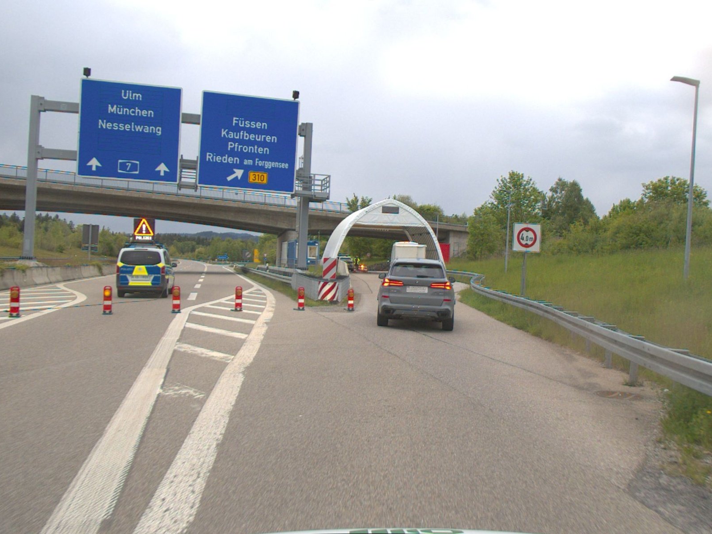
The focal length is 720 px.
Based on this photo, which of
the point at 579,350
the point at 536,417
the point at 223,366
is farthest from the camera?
the point at 579,350

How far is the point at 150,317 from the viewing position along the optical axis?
743 inches

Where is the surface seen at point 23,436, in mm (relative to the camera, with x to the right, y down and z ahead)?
(-2855, 1386, 6226)

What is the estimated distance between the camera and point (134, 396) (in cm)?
805

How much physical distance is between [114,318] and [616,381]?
521 inches

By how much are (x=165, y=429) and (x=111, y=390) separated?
2.23m

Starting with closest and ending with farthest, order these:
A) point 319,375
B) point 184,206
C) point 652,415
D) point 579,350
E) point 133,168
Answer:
point 652,415
point 319,375
point 579,350
point 133,168
point 184,206

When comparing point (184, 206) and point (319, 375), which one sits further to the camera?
point (184, 206)

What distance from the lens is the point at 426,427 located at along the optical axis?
6.80 meters

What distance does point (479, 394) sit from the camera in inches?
343

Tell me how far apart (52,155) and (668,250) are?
33084 mm

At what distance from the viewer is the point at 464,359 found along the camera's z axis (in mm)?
12283

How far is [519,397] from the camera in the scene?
28.3 feet

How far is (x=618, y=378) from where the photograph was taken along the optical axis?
11.1m

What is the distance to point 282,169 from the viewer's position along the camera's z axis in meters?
40.5

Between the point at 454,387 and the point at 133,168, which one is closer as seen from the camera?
the point at 454,387

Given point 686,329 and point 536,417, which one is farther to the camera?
point 686,329

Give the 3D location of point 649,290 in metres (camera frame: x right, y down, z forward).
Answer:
(8.36, 0.64, 20.34)

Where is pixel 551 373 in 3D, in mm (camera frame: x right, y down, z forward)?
(3124, 1619, 11437)

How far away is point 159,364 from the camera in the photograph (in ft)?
34.9

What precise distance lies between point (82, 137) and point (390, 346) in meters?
30.1

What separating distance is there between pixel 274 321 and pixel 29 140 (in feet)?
87.1

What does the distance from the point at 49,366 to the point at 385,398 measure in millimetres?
5100
